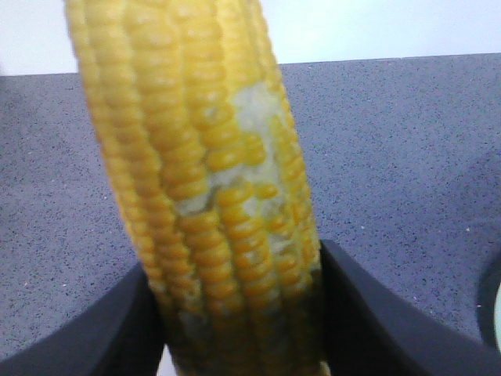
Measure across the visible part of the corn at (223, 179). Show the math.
True size ≈ 4.3 cm
Edge pixels: (118, 206), (302, 160)
Size in pixels = √((302 − 118)² + (206 − 160)²) = 190 px
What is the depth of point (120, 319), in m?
0.075
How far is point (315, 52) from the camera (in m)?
0.548
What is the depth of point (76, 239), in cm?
42.5
